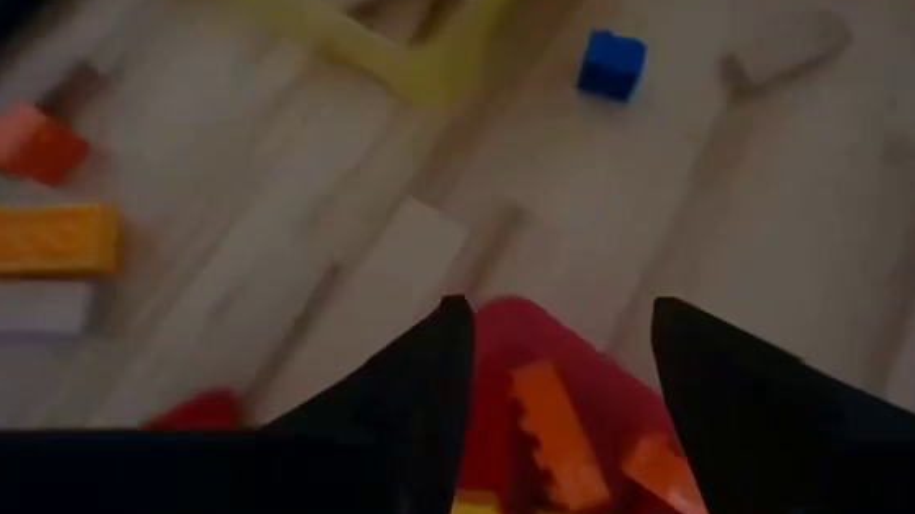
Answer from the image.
Query: tool tip to the small blue brick located at (613,61), in tool frame
Answer in a sentence.
Result: Shift 39 mm to the right, 45 mm up and 203 mm forward.
Query: For alignment with the yellow brick located at (53,241), what lateral step should the arm take? Tell me briefly.
Result: Estimate: 239 mm to the left.
Query: Report the depth value at the yellow brick located at (53,241). Tell me briefly.
Result: Close to 255 mm.
